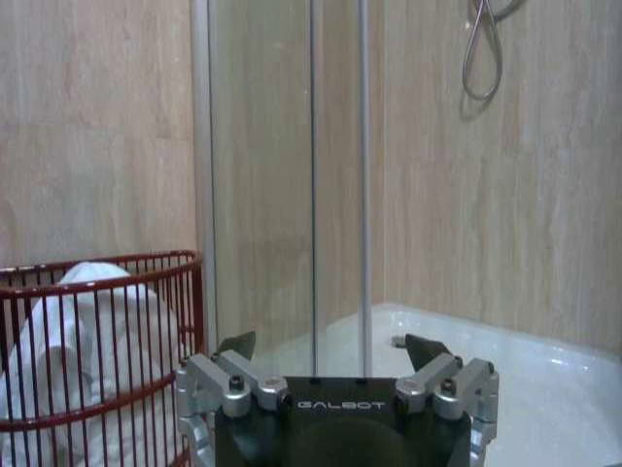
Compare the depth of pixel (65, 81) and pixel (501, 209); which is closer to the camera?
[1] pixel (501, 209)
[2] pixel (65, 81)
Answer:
[2]
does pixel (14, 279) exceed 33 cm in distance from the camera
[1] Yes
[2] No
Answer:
[1]
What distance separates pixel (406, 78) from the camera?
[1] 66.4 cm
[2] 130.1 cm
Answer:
[2]
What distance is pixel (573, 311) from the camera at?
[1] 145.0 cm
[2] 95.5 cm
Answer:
[2]
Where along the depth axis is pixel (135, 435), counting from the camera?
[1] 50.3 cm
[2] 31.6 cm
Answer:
[1]
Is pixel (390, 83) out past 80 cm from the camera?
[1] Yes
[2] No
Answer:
[1]
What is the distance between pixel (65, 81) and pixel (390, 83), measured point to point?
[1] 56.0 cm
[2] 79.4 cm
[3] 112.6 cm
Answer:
[3]
